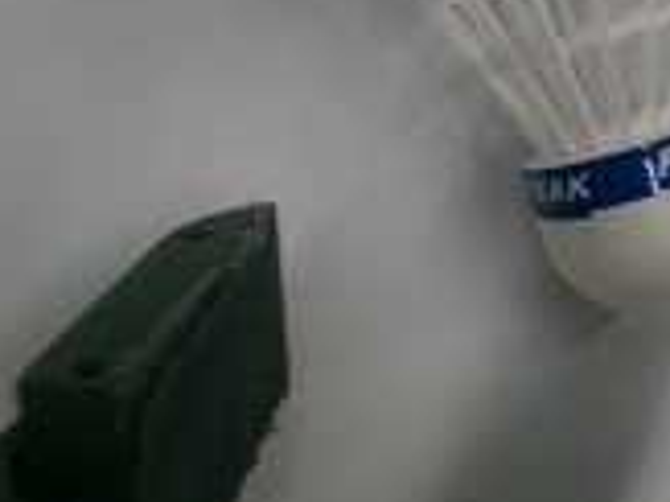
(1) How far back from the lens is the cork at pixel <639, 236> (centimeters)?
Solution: Around 10.5 cm
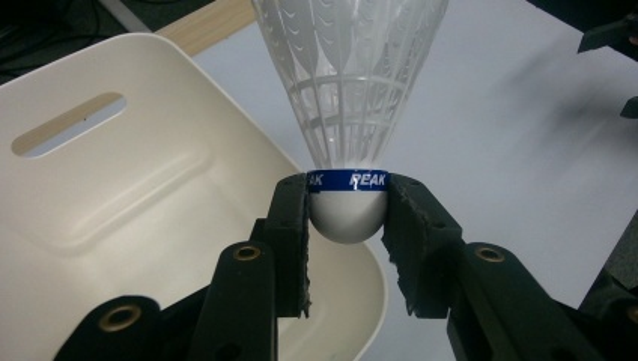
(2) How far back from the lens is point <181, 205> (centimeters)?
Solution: Around 32.7 cm
